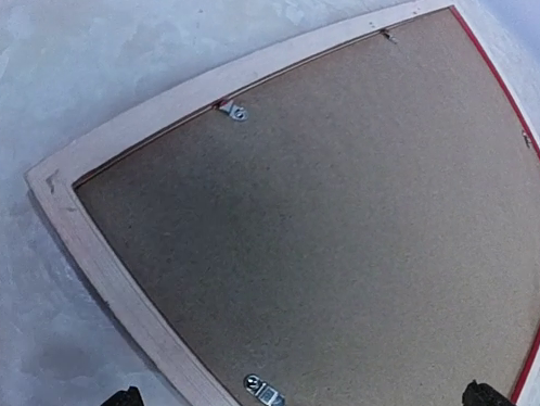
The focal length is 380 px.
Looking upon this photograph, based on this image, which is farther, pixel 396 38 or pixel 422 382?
pixel 396 38

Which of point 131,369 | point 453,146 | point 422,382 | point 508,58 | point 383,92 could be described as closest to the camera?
point 131,369

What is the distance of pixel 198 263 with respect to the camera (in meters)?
0.167

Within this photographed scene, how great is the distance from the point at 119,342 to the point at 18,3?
0.187 meters

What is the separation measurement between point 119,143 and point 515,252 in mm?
321

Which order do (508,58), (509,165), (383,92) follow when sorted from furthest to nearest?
(508,58) > (509,165) > (383,92)

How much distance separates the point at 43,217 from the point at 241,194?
0.094 meters

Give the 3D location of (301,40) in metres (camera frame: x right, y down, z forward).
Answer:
(0.019, -0.104, 0.230)

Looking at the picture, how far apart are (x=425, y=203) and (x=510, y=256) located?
120mm

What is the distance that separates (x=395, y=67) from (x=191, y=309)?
0.227 m

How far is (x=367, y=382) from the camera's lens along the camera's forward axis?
0.619 feet

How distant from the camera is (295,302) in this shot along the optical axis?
183 millimetres

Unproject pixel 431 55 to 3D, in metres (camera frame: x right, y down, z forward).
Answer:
(0.140, -0.132, 0.302)

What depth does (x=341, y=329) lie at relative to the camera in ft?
0.622

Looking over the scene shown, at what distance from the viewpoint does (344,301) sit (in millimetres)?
195

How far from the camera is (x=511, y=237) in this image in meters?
0.292

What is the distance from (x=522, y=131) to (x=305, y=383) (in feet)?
1.191

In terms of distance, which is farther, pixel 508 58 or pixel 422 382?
pixel 508 58

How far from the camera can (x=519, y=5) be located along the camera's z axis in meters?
0.450

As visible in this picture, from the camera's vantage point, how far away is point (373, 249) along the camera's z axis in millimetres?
214

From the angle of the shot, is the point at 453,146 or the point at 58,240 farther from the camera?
the point at 453,146

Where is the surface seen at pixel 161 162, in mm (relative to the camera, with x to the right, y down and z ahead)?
(-50, -19, 171)

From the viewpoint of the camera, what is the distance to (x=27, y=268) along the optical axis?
14.0 centimetres
